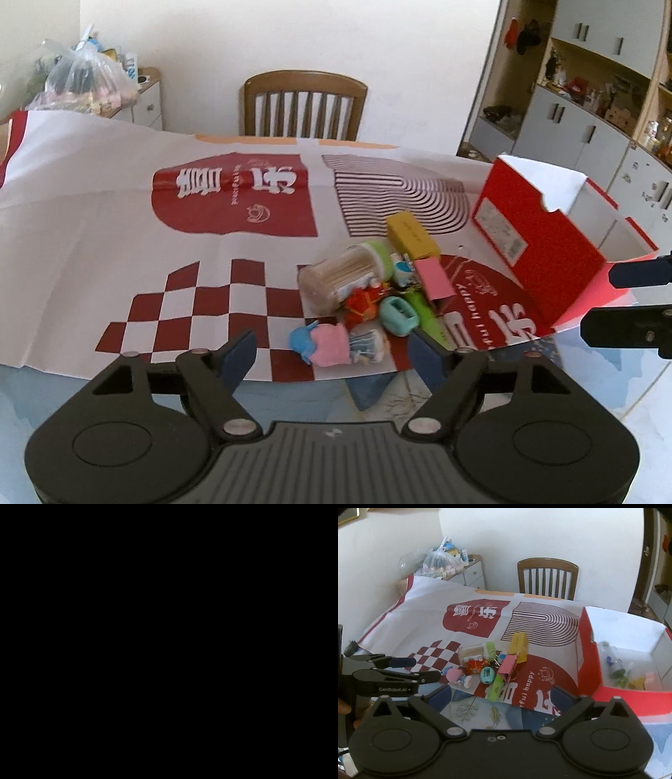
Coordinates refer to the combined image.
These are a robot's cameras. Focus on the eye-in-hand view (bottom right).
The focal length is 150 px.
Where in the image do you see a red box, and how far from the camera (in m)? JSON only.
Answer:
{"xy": [586, 654], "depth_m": 0.265}

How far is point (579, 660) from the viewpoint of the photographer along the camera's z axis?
0.314 m

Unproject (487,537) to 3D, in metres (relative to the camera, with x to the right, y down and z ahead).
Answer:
(-0.107, -0.891, 0.987)

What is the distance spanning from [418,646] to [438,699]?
40.0 centimetres

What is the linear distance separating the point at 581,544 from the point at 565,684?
41.66 inches

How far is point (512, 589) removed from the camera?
1.267 m

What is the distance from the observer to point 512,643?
0.358m

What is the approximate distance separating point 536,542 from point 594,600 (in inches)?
25.58

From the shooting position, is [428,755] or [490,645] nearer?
[428,755]

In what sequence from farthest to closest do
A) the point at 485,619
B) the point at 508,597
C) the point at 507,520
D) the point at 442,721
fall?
the point at 507,520 → the point at 508,597 → the point at 485,619 → the point at 442,721

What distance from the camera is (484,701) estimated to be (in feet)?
0.969

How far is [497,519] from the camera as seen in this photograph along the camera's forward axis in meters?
0.854

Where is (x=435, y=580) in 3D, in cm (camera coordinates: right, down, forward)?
(-34.3, -36.4, 70.4)

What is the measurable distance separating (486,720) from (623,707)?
24.5 cm

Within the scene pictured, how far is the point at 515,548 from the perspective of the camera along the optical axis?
99.6 cm

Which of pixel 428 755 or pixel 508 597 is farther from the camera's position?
pixel 508 597

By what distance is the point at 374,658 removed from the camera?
20.4cm

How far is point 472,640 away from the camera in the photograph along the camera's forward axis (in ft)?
1.392
